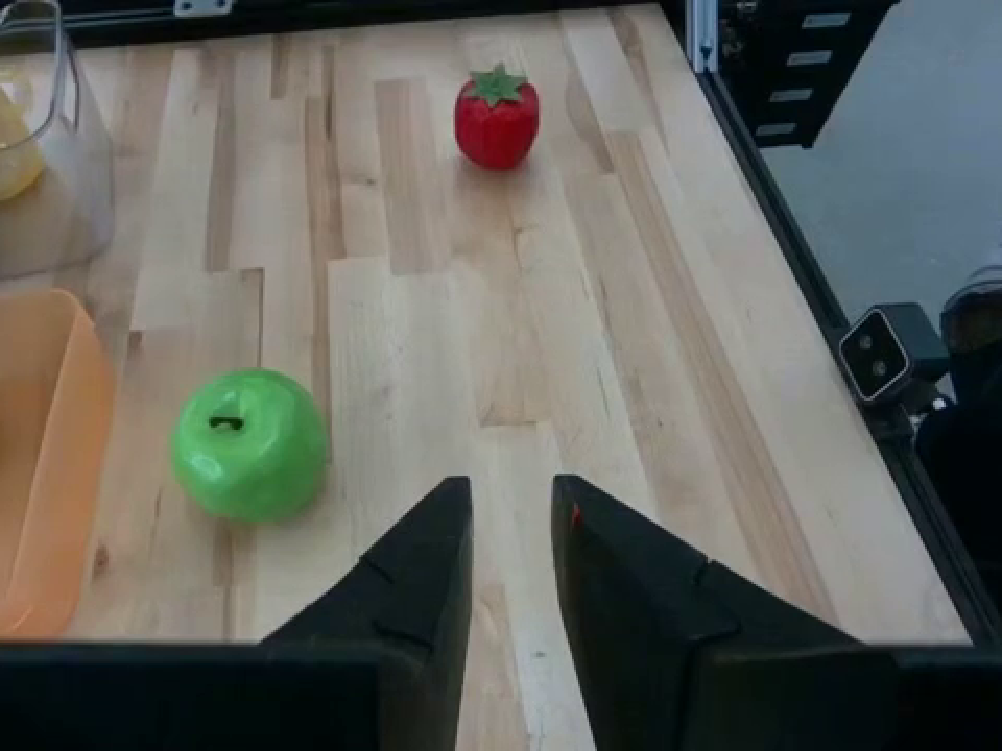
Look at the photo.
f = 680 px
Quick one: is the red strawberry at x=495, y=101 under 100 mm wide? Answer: Yes.
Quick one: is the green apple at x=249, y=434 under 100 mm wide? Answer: Yes.
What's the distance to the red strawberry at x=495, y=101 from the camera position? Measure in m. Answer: 0.472 m.
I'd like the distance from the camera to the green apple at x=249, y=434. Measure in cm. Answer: 32.8 cm.
